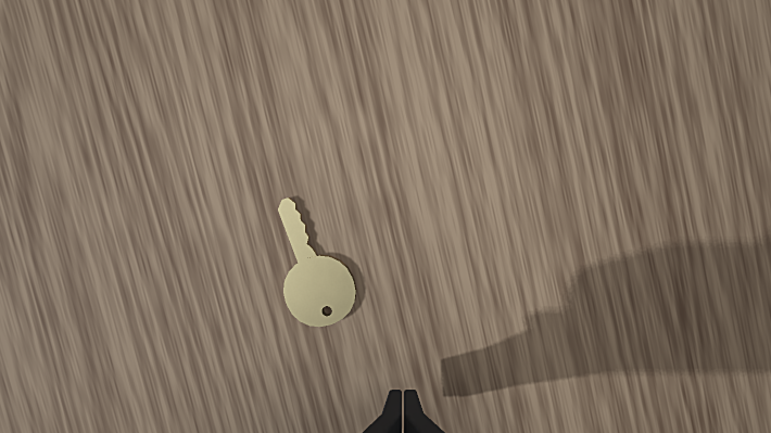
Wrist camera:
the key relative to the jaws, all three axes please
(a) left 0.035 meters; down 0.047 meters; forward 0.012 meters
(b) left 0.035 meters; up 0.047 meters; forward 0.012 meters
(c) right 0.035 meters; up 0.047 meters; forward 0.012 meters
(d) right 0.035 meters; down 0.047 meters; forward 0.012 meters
(b)

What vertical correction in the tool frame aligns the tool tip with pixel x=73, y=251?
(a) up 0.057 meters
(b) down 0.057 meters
(a)

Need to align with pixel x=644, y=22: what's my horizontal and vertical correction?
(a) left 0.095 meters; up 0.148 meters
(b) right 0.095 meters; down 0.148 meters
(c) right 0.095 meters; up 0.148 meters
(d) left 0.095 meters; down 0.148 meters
(c)

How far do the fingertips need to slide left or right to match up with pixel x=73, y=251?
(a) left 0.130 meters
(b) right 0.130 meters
(a)

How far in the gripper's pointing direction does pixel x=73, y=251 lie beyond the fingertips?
0.016 meters

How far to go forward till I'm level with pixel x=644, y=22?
0.009 meters

